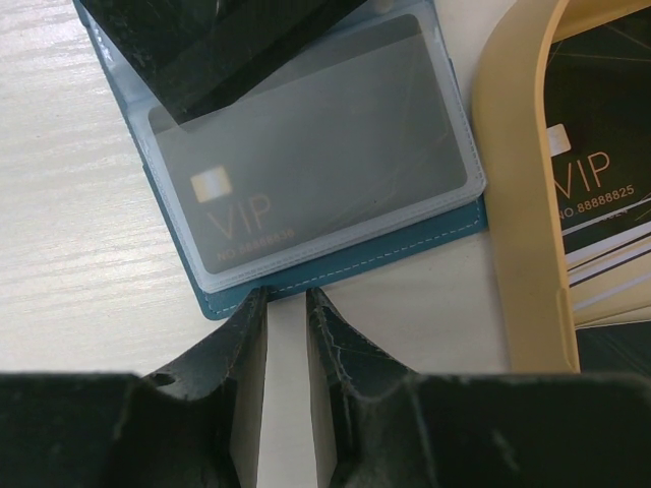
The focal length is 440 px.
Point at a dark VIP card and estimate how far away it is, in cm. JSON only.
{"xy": [330, 151], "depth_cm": 13.1}
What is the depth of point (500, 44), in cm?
12.2
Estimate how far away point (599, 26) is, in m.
0.128
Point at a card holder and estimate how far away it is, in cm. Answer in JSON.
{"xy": [309, 182], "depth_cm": 13.3}
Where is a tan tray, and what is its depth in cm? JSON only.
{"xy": [539, 20], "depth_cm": 10.4}
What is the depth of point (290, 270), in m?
0.145
